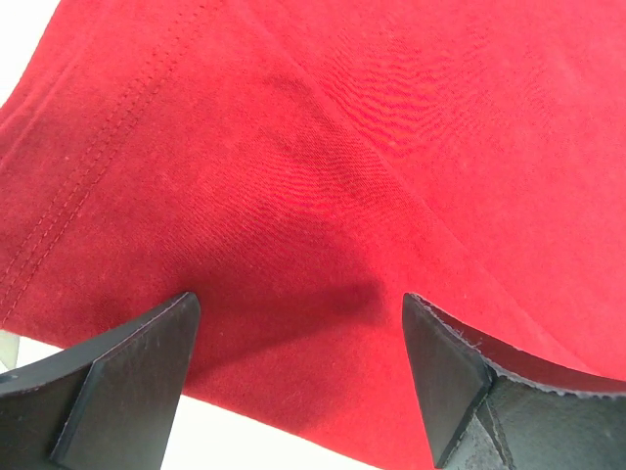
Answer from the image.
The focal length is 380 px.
[request] Report the depth value at the spot at (202, 154). Tell me briefly.
[reply] Depth: 0.144 metres.
[request] Any idea how far the cloth located at (323, 196) is from the spot at (509, 183)? Tell me briefly.
[reply] About 0.102 metres.
[request] If I drew a straight line from the spot at (202, 154) to the spot at (240, 56), how long would it be? Tell me briefly.
[reply] About 0.040 metres, straight-line.
[request] Could you estimate how far the cloth located at (323, 196) is from the camera? Answer in a sentence.
[reply] The cloth located at (323, 196) sits about 0.159 metres away.
[request] Give me the depth of the spot at (303, 347). Answer in a sentence.
[reply] It's about 0.173 metres away.
[request] does the camera sit more than 0.31 metres from the spot at (524, 43)
True or false?
[reply] false
[request] Between the spot at (64, 270) and the spot at (419, 124), what's closest to the camera? Tell me briefly.
[reply] The spot at (64, 270), it seems.
